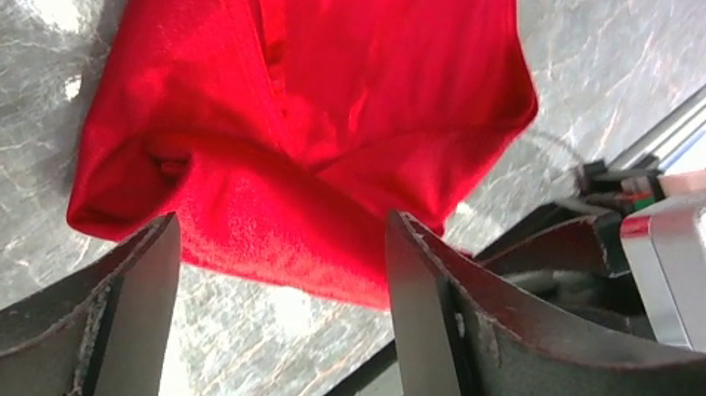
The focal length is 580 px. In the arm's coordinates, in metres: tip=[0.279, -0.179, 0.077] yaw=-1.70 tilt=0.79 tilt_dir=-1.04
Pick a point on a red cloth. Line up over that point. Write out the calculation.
Red cloth: at (317, 74)
Spot straight below the gripper: (163, 148)
Error right in the image ≈ 0.075 m
Error up in the image ≈ 0.010 m
Image right, in the arm's axes = (cos(yaw), sin(yaw)) = (cos(-1.70), sin(-1.70)) = (-0.129, -0.992)
Image up, in the arm's axes = (-sin(yaw), cos(yaw)) = (0.992, -0.129)
Move = error right × image right + error up × image up = 0.075 × (-0.129, -0.992) + 0.010 × (0.992, -0.129) = (0.000, -0.076) m
Goal = tip + move = (0.279, -0.179) + (0.000, -0.076) = (0.279, -0.255) m
Length of the move = √(0.000² + (-0.076)²) = 0.076 m
Lined up to begin with (within 0.02 m)? 0.076 ≥ 0.02, so no
